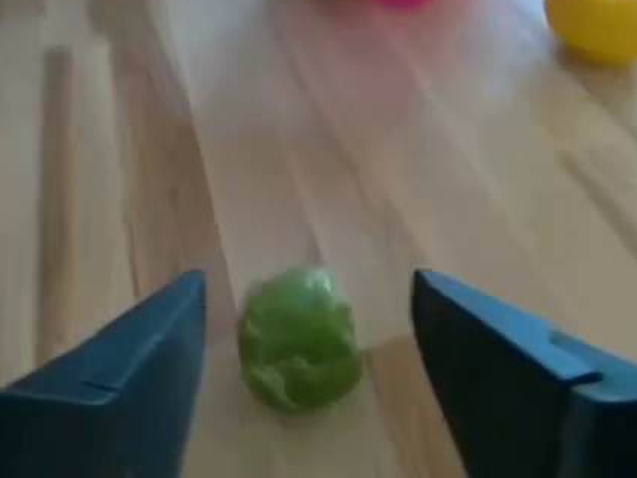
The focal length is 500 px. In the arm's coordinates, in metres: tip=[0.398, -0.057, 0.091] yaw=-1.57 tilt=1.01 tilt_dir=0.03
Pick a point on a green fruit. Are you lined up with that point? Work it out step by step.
Green fruit: at (296, 340)
Going straight down, the gripper lands at: (314, 383)
Gap right in the image ≈ -0.006 m
Gap up in the image ≈ 0.012 m
Image right, in the arm's axes = (cos(yaw), sin(yaw)) = (cos(-1.57), sin(-1.57)) = (0.001, -1.000)
Image up, in the arm's axes = (-sin(yaw), cos(yaw)) = (1.000, 0.001)
Move = gap right × image right + gap up × image up = -0.006 × (0.001, -1.000) + 0.012 × (1.000, 0.001) = (0.012, 0.006) m
New position = tip + move = (0.398, -0.057) + (0.012, 0.006) = (0.410, -0.051) m
Distance to move = √(0.012² + 0.006²) = 0.013 m
Lined up (within 0.02 m)? 0.013 < 0.02, so yes
